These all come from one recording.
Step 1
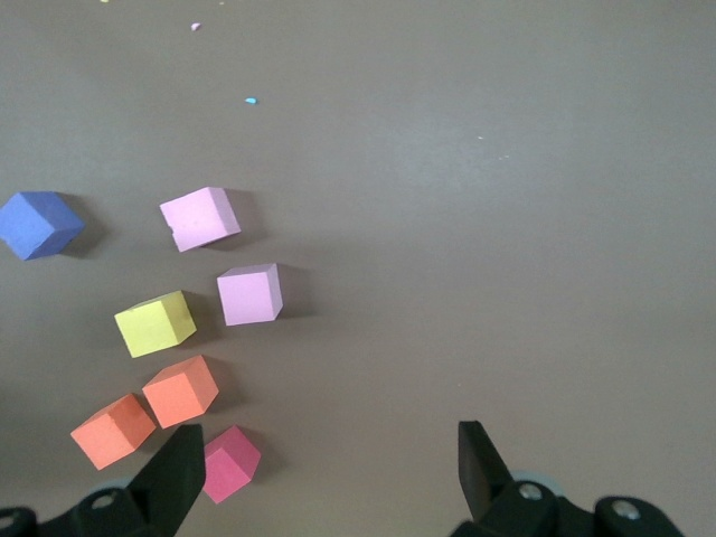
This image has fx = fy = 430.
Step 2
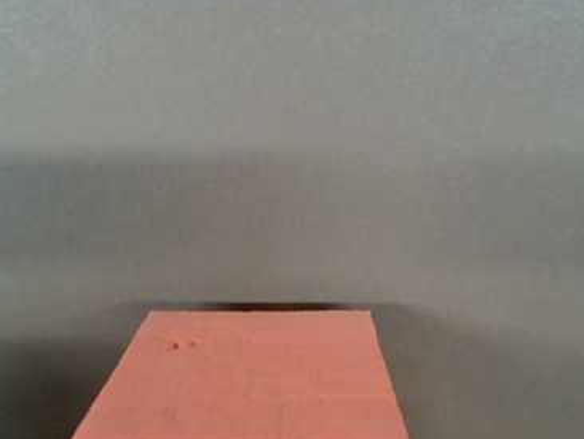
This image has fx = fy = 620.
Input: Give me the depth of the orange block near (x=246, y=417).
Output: 0.112 m
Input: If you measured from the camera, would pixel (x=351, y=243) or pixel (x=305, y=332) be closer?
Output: pixel (x=305, y=332)
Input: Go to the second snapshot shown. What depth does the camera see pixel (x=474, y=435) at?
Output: 0.185 m
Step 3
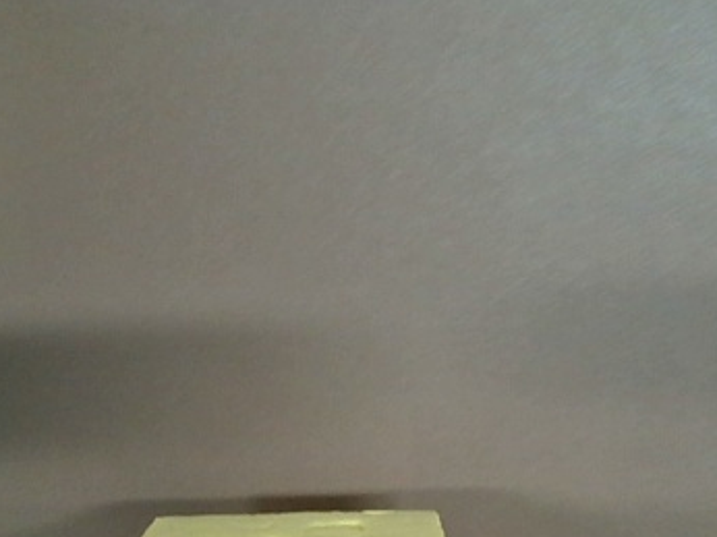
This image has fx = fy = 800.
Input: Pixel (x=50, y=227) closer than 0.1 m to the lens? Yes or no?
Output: no
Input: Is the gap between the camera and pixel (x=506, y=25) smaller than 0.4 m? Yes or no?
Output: yes
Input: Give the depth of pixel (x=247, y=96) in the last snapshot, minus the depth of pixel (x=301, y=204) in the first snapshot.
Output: -0.359 m
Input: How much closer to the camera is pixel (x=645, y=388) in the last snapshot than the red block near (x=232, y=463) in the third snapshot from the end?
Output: 0.356 m
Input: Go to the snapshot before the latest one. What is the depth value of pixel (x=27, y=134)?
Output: 0.177 m
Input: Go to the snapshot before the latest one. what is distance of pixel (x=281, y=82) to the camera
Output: 0.167 m
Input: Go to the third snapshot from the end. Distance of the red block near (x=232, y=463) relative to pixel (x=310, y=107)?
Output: 0.463 m
